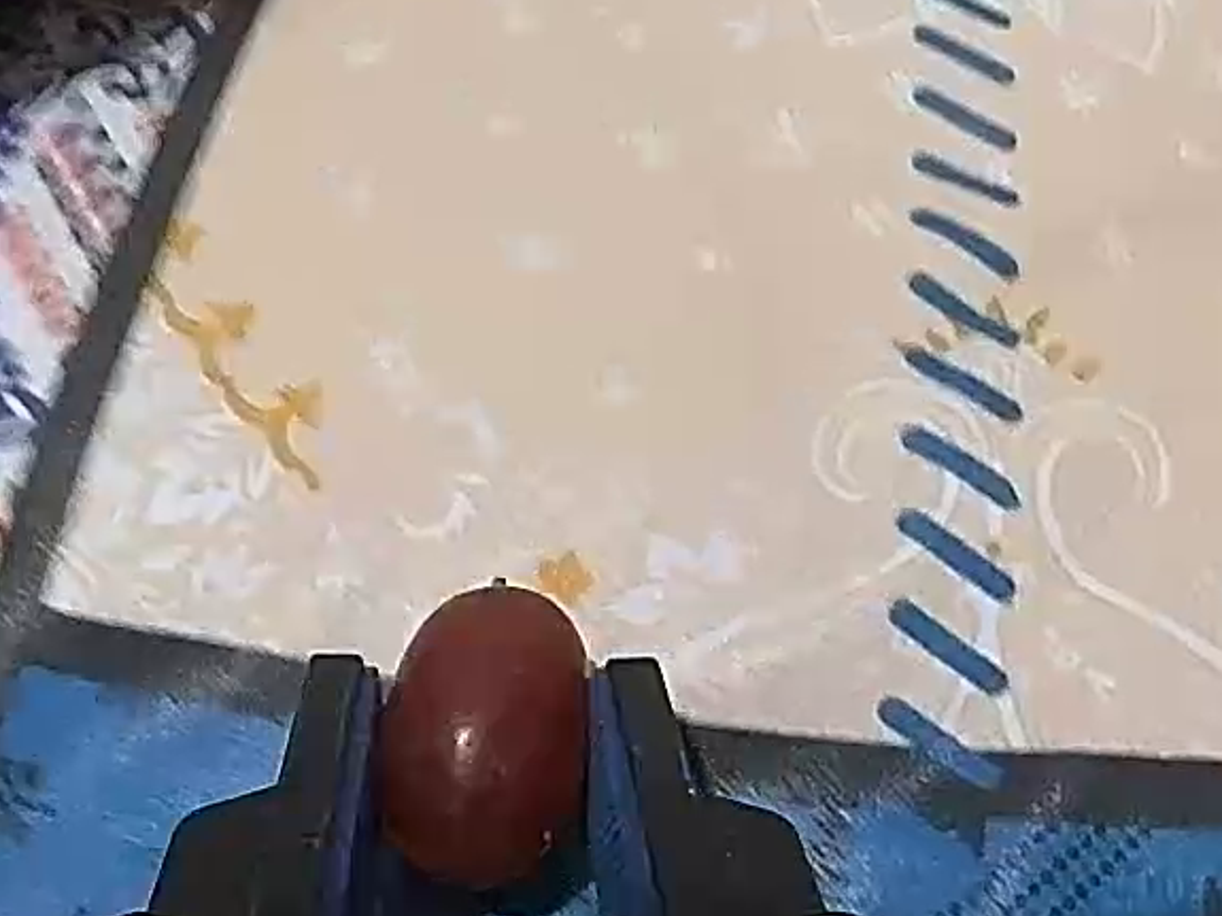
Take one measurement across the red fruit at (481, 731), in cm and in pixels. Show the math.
Physical size: about 2.9 cm
Opposite edges: (470, 889), (492, 585)
Size in the image = sqrt((492 - 470)^2 + (889 - 585)^2) = 305 px
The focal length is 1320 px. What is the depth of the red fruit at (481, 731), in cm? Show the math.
Depth = focal length * physical size / size in the image = 1320 * 2.9 / 305 = 12.6 cm
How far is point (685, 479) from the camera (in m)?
0.142
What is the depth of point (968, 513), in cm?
13.4
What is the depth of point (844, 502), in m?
0.137
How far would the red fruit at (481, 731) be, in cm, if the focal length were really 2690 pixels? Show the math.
Depth = focal length * physical size / size in the image = 2690 * 2.9 / 305 = 25.6 cm
